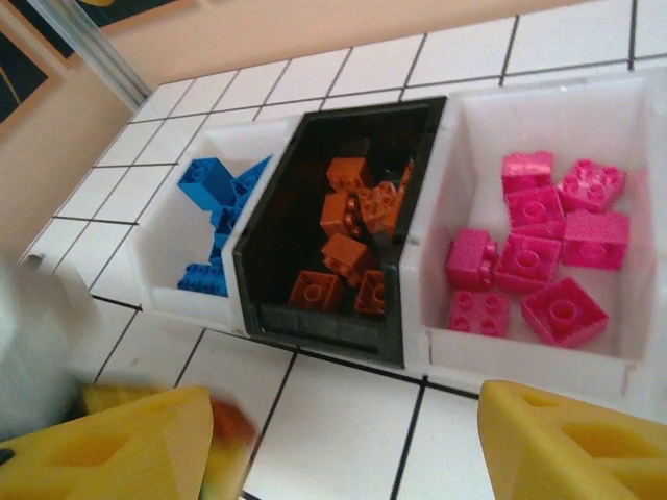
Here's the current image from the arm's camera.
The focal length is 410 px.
Would a stick that only spans the distance from the camera to the blue brick at column 206, row 179 be long enough to touch the pink brick at column 561, row 313 from the camera? Answer: Yes.
Does nudging the blue brick at column 206, row 179 on its left side, as the camera sees it, move it closer or farther, relative to the orange-brown brick at column 348, row 257? Answer: Closer.
Which way would a fan aimed from the blue brick at column 206, row 179 at the orange-brown brick at column 348, row 257 push the air, left or right as seen by the camera? Answer: Right.
Which vertical rule-of-thirds line is the pink brick at column 561, row 313 nearer to: right or left? Answer: Right.
Bucketing x into two bins where bin 0 is the right half, which does the pink brick at column 561, row 313 fall in, column 1 or column 0? Answer: Column 0.
